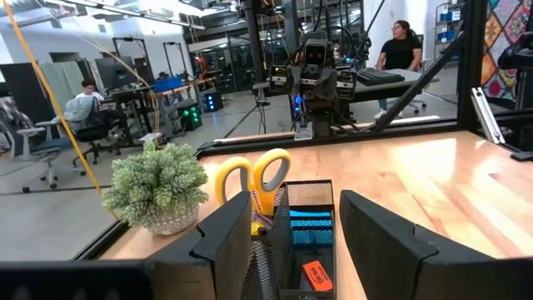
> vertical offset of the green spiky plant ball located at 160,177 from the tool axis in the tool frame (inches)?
Down: 4.5 in
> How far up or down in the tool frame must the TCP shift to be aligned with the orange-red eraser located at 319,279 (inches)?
Down: 6.9 in
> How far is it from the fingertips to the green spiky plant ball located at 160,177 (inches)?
13.0 in
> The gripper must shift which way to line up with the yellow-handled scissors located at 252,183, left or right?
Left
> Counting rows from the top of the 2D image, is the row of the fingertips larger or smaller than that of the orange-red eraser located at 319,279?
Smaller
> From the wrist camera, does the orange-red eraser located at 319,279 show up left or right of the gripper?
Right
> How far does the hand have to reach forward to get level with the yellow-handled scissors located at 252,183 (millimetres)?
127 mm
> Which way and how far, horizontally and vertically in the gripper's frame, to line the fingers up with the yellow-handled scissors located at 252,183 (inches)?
Left: 1.0 in, down: 2.2 in
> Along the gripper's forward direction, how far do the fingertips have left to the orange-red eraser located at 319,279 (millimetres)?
134 mm
